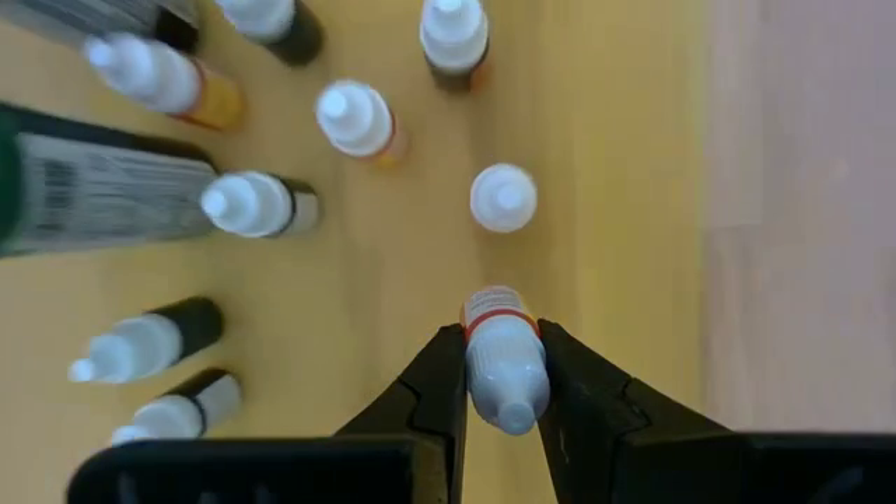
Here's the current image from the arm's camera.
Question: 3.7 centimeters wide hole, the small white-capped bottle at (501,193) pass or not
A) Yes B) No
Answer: A

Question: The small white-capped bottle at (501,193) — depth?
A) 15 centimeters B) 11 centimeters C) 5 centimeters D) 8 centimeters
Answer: B

